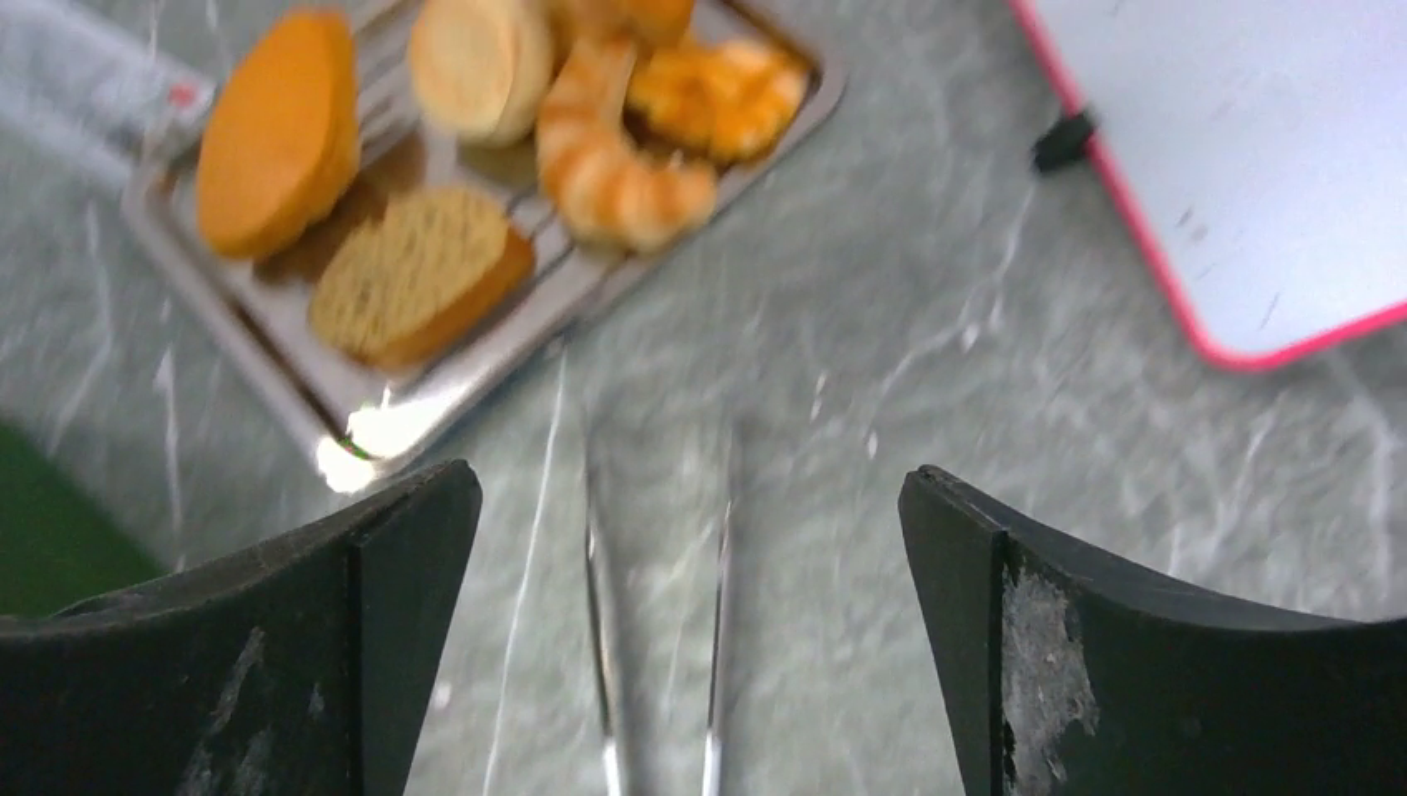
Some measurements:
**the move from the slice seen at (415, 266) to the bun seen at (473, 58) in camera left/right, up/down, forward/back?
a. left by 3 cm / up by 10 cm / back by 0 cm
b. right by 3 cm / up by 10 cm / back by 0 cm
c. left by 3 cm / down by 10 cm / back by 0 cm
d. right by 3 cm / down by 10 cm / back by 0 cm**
b

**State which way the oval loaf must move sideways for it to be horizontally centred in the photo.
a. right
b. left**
a

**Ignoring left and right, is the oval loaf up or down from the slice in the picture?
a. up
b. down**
a

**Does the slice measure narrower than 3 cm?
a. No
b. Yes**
a

